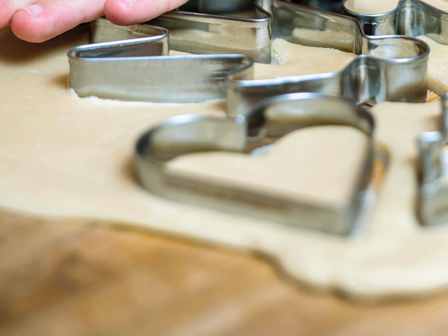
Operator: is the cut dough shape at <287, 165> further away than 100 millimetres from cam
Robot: Yes
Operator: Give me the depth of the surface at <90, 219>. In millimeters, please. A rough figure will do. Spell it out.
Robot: Two hundred fifty-nine millimetres
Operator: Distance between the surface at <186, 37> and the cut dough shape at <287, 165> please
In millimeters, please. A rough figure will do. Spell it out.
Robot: Sixty-six millimetres
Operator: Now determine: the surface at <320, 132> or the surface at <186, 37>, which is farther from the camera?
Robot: The surface at <186, 37>
